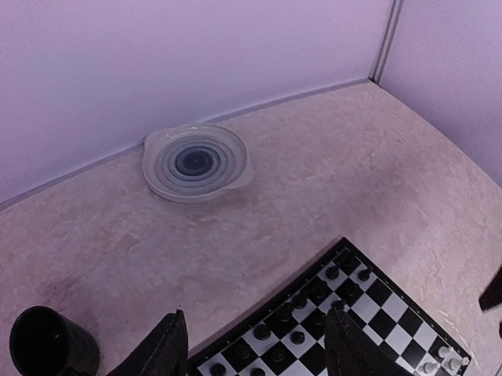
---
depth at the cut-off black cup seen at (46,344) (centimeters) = 24.0
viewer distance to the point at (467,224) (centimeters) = 42.8
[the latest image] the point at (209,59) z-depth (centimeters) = 50.1
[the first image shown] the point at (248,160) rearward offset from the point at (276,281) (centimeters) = 10.7
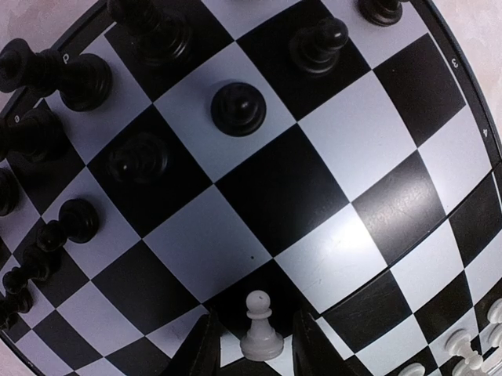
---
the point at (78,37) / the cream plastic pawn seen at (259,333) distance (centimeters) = 12.2
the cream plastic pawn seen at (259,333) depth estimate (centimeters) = 8.7
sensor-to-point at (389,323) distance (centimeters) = 9.9
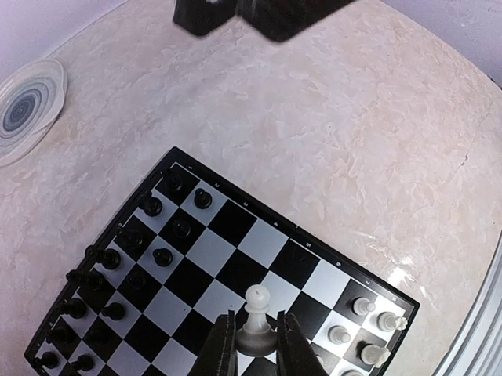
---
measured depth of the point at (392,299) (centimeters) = 21.0
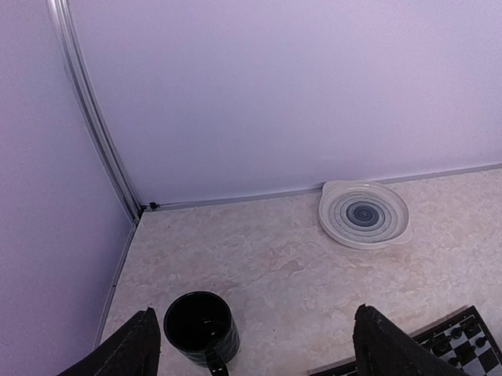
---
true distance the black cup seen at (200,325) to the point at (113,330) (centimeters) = 16.8
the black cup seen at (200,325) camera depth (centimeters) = 37.2
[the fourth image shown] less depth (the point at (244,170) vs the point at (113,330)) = point at (113,330)
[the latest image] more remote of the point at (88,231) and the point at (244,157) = point at (244,157)
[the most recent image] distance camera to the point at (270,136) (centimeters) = 56.9
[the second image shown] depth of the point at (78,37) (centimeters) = 7.3
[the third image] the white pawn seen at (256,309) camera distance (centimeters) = 9.1
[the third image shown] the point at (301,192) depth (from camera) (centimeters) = 26.5
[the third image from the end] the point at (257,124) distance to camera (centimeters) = 7.7
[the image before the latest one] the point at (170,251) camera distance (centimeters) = 22.2
